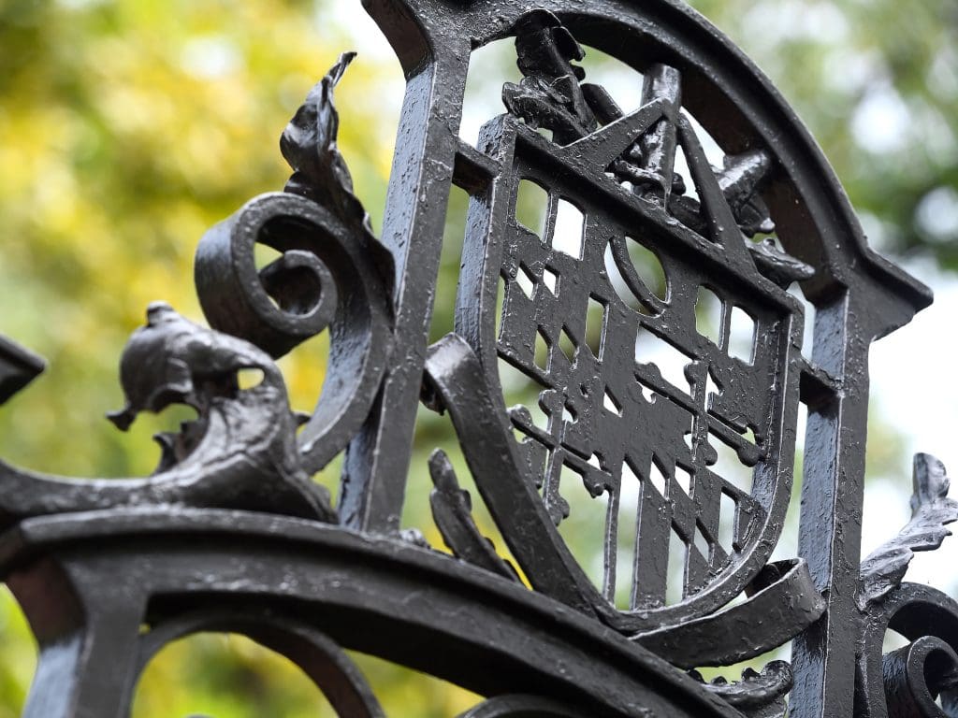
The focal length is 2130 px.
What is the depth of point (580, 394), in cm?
173.1
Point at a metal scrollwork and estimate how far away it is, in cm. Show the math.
Pixel: (308, 274)
Edge pixels: (316, 84), (327, 461)
Apparent span = sqrt((327 - 316)**2 + (461 - 84)**2) = 377 px
Physical span ~ 27.8 cm
Distance = focal length * physical span / apparent span = 2130 * 27.8 / 377 = 157.1 cm
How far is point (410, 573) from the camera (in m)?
1.504
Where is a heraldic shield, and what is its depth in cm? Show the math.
Pixel: (619, 322)
Edge pixels: (552, 15), (701, 613)
Apparent span = sqrt((701 - 552)**2 + (613 - 15)**2) = 616 px
Physical span ~ 52.2 cm
Distance = focal length * physical span / apparent span = 2130 * 52.2 / 616 = 180.5 cm
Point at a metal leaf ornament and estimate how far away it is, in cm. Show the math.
Pixel: (322, 151)
Edge pixels: (314, 86), (341, 218)
Apparent span = sqrt((341 - 314)**2 + (218 - 86)**2) = 135 px
Physical span ~ 10.1 cm
Distance = focal length * physical span / apparent span = 2130 * 10.1 / 135 = 159.4 cm
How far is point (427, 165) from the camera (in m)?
1.673
